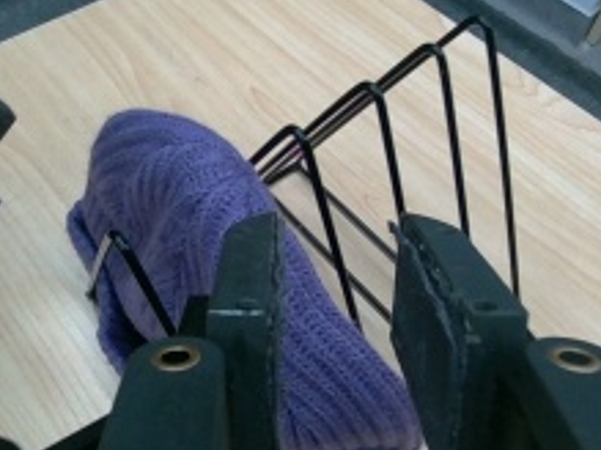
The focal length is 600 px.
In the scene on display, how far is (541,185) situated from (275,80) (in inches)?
8.02

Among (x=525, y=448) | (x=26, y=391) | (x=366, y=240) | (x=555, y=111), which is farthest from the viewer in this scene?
(x=555, y=111)

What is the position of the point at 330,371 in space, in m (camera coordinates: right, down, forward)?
(0.009, 0.042, 0.173)

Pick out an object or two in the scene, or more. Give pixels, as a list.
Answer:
- beanie (187,212)

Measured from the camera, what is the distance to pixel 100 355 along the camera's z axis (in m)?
0.32

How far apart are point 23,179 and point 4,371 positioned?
132 millimetres

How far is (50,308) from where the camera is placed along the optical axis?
0.34m

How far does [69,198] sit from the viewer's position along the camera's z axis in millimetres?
380

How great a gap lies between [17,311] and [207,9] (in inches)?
11.40

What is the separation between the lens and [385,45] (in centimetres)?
47.8

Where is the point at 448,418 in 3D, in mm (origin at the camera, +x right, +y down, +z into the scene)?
(19, 25, 78)

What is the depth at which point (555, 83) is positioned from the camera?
133.0 centimetres

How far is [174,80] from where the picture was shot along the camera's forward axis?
44.3 cm

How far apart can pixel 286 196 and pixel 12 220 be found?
17.3cm

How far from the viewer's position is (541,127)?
17.19 inches

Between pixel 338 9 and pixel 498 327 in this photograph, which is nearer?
pixel 498 327

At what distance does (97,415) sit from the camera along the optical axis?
11.96 inches

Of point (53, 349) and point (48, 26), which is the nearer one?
point (53, 349)
